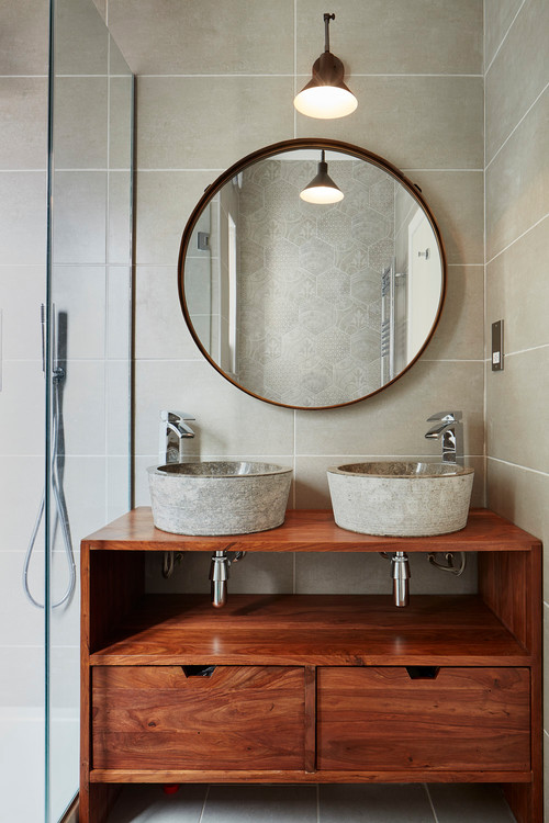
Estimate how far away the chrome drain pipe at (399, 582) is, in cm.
148.5
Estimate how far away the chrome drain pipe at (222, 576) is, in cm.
149.4
